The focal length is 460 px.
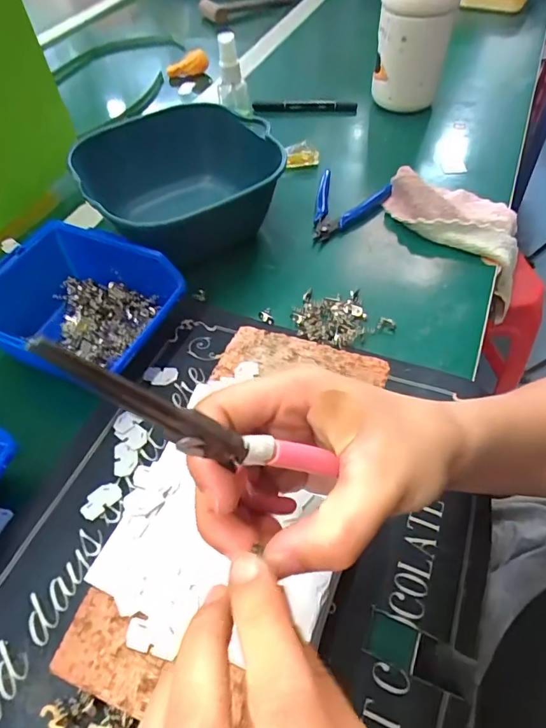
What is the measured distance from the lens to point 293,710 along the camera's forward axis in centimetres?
11.1

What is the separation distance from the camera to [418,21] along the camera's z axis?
54.1cm

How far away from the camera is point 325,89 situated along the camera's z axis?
1119 mm

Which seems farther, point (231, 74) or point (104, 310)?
point (231, 74)

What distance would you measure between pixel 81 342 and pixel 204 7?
2.938 ft

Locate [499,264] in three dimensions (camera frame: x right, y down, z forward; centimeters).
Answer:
(21.4, -9.4, 43.4)

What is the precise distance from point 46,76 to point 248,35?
21.42 inches

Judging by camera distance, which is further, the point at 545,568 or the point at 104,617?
the point at 545,568

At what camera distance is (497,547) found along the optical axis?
383 millimetres

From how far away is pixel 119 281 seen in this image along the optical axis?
0.408 m

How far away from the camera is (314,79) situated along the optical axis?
1.095 meters

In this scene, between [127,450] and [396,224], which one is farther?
[396,224]

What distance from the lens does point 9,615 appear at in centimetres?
26.6

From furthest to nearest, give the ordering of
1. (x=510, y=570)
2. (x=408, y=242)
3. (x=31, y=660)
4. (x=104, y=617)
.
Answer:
(x=408, y=242), (x=510, y=570), (x=31, y=660), (x=104, y=617)

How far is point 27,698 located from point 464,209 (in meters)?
0.527

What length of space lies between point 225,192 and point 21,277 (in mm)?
227

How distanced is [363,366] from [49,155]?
0.483m

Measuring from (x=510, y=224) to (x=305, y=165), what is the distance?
0.235 metres

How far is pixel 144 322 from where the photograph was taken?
383 mm

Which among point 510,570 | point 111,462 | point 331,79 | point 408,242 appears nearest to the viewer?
point 111,462

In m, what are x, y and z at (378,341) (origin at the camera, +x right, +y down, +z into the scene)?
(0.086, -0.019, 0.378)

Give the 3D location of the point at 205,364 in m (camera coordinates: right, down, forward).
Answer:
(-0.054, 0.001, 0.369)

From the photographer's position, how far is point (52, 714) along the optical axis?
0.239 meters
